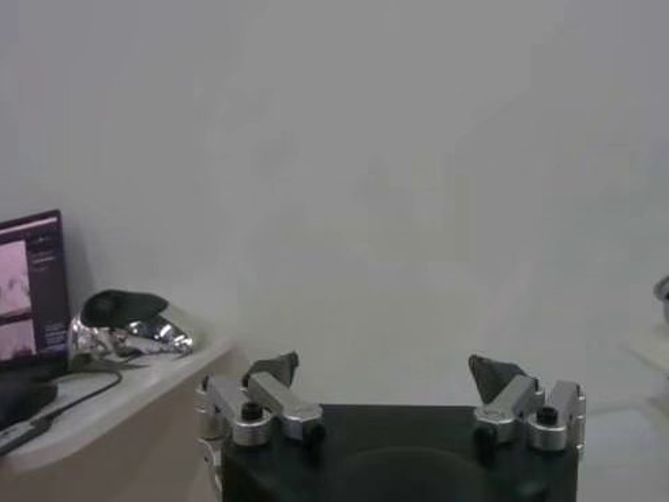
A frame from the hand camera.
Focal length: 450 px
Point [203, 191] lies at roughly 30.4 inches from the camera.
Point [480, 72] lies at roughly 26.0 inches from the camera.
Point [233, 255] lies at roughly 30.0 inches from the camera.
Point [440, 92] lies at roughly 26.5 inches from the camera.
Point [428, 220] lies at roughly 26.9 inches from the camera.
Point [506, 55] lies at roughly 25.6 inches from the camera.
